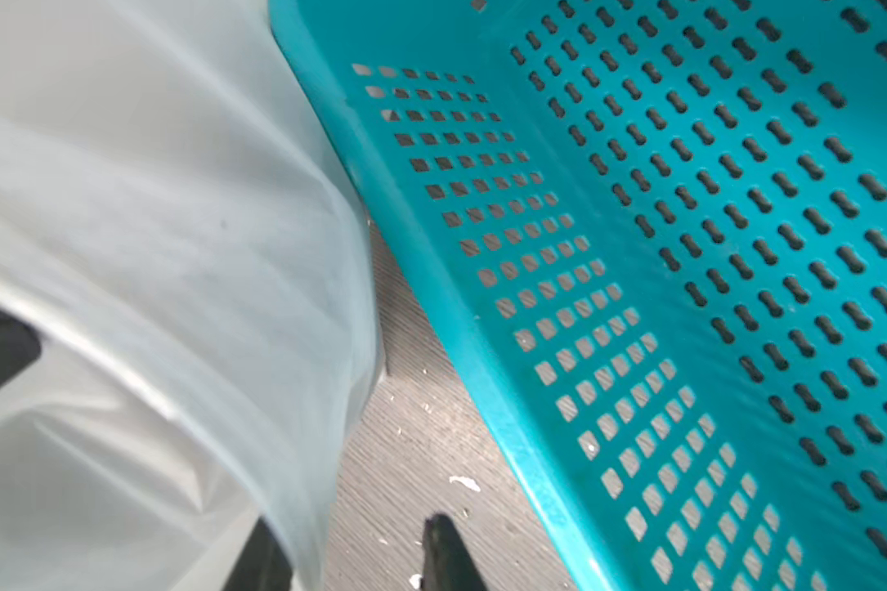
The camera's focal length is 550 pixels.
Q: How far do I shift left or right to line up with the teal basket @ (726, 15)? (in centimeters)
A: right by 13.1
Q: If the gripper moves 10 centimetres in the direction it points, is it still short of the teal basket, or not?
A: Yes.
Q: Determine the vertical component, in the gripper camera image, of the teal basket's offset from the gripper's pointing line. (in centimeters)
A: up by 6.2
